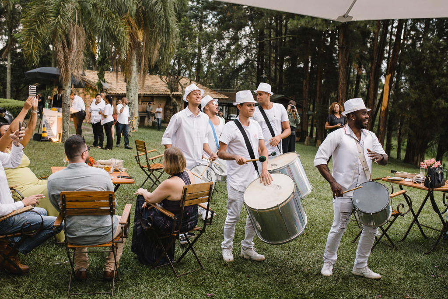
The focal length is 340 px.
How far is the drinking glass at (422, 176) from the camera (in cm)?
530.1
